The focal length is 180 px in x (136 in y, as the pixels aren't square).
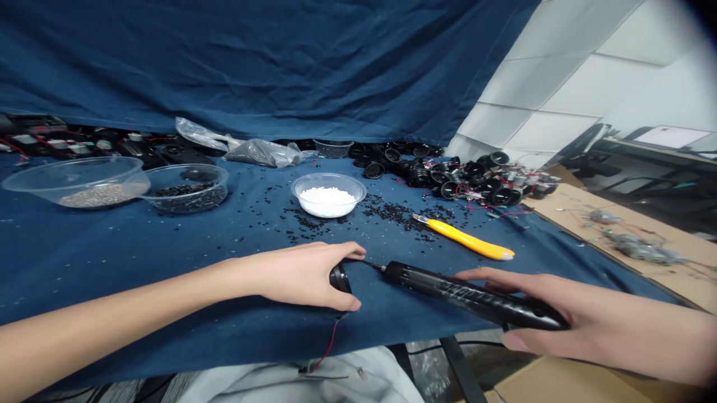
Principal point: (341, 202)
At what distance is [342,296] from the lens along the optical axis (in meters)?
0.17

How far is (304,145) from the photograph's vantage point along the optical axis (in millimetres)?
604

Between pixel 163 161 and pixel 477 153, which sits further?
pixel 477 153

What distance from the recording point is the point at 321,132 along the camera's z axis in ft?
1.96

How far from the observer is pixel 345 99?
53.7cm

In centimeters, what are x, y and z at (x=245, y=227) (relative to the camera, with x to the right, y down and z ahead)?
(-16.3, 5.7, 30.3)

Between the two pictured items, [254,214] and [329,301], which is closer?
[329,301]

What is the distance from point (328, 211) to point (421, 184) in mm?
301

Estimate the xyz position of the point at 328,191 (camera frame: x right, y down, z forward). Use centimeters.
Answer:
(-2.9, -3.2, 38.9)

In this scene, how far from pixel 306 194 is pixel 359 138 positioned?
0.40 metres

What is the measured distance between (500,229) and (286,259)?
1.441 feet

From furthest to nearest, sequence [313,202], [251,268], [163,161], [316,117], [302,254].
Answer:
[316,117] → [163,161] → [313,202] → [302,254] → [251,268]

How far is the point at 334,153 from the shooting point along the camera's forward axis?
62.1 centimetres

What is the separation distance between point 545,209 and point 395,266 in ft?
1.67

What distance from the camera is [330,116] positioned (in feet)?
1.88

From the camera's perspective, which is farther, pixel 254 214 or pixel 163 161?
pixel 163 161

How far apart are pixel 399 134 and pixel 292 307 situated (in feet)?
2.27

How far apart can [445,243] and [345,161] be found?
1.387 feet

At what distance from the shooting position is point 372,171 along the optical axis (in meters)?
0.51

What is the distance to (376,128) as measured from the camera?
2.002 feet

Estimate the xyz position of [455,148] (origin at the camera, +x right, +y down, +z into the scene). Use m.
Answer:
(0.443, -0.277, 0.697)

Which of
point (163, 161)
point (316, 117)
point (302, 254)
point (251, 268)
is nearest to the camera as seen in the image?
point (251, 268)

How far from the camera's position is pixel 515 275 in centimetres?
16.7
